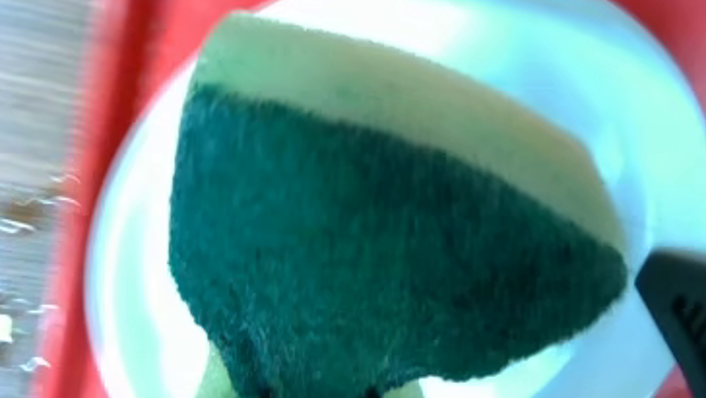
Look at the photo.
<question>I'd like the distance from the camera to point (654, 274). (Unit: cm)</question>
<answer>21</answer>
<question>From where this photo was taken, how far away is point (187, 259)? (Unit: cm)</question>
<answer>8</answer>
<question>10 cm: is point (35, 76) farther than that from the camera? Yes or no?</question>
<answer>Yes.</answer>
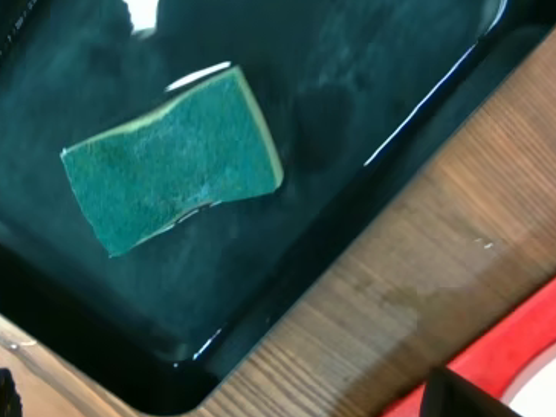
<question>I'd like the distance from the camera to point (84, 139). (Unit: cm)</question>
<answer>24</answer>
<question>From where this photo was taken, how far away is point (423, 106)? (Unit: cm)</question>
<answer>24</answer>
<question>10 cm: is point (228, 129) farther than that from the camera? Yes or no?</question>
<answer>Yes.</answer>
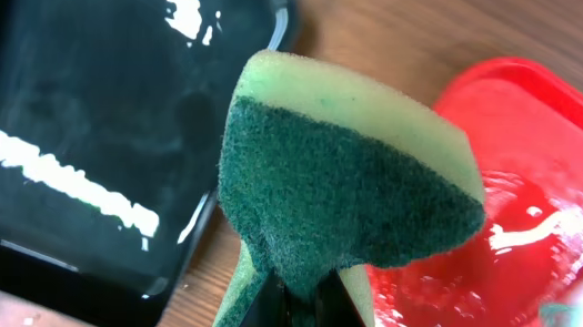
<question>I'd like the distance from the camera to point (161, 204). (Unit: cm)</question>
<answer>28</answer>
<question>From where this photo was taken, how far away is point (183, 215)? (Unit: cm)</question>
<answer>28</answer>
<question>50 cm: is point (213, 103) farther than that from the camera? Yes or no?</question>
<answer>No.</answer>
